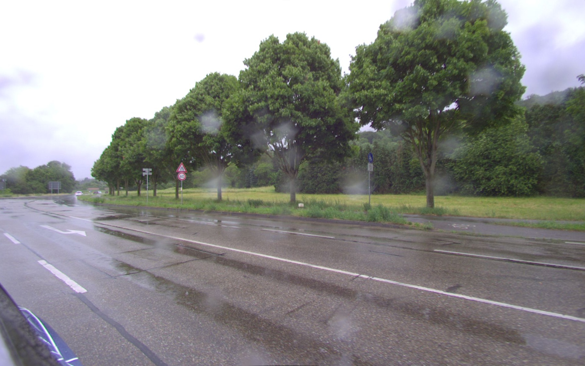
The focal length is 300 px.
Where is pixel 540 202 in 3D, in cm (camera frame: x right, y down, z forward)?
(2270, 182, 2734)

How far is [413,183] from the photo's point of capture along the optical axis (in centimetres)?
4452

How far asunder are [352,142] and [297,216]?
10178 mm

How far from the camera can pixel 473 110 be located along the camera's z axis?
1409cm

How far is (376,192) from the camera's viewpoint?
50009mm

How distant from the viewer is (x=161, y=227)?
11.7 meters

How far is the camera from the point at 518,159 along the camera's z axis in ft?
115

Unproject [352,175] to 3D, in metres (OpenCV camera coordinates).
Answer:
(11.30, -1.13, 52.83)

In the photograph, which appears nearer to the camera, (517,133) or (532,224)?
(532,224)

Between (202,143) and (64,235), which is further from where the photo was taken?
(202,143)

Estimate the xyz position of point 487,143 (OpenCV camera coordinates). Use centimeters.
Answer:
(2412, -453, 3676)

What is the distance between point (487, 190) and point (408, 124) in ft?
97.8

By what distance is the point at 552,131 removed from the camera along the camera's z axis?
36.2 m

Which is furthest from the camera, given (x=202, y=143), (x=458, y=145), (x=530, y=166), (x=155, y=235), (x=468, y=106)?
(x=530, y=166)

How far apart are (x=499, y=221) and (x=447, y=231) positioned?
2.61 meters

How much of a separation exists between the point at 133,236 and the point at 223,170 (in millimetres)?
20370

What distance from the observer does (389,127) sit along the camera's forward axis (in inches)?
701

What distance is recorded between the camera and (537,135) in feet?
121

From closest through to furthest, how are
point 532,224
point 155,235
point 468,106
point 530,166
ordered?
point 155,235 → point 532,224 → point 468,106 → point 530,166

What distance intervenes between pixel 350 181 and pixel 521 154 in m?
24.5

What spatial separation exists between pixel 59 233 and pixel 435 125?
16.6m

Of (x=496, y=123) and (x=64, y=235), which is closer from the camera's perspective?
(x=64, y=235)

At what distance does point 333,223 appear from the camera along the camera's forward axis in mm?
12966
